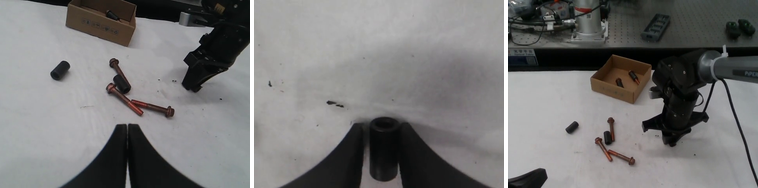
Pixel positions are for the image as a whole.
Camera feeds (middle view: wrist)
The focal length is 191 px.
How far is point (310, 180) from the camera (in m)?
0.06
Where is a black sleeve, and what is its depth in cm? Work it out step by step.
Position in the image: (384, 151)
Opposite edges: (370, 147), (398, 150)
Size in the image = √((398 − 370)² + (150 − 147)²) = 28 px
Actual size ≈ 1.7 cm
Distance from the camera = focal length × actual size ÷ size in the image = 191 × 1.7 ÷ 28 = 11.6 cm
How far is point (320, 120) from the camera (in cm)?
12.5
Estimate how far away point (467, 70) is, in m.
0.11
